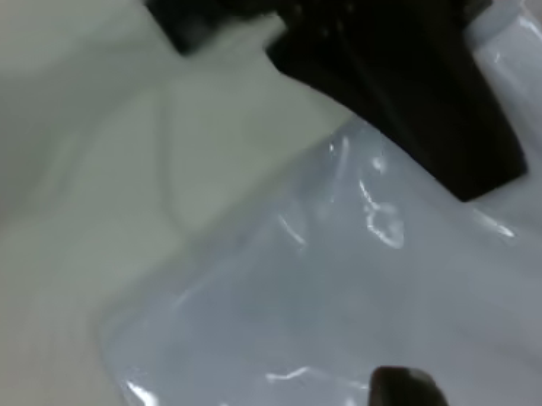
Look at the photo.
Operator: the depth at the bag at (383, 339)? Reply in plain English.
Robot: 35.7 centimeters, roughly.
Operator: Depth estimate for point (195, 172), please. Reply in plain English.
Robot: The camera is 42.5 centimeters from point (195, 172).
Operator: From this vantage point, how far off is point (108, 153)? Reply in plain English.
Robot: 44.9 centimeters from the camera.
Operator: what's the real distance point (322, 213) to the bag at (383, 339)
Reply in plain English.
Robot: That's roughly 6.4 centimeters.
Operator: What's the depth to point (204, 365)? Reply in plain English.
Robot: Maybe 37.6 centimeters.
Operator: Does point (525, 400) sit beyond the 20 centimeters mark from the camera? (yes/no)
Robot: yes
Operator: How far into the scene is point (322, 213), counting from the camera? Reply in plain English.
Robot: Point (322, 213) sits about 39.1 centimeters away.
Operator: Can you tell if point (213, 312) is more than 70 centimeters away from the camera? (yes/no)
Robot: no
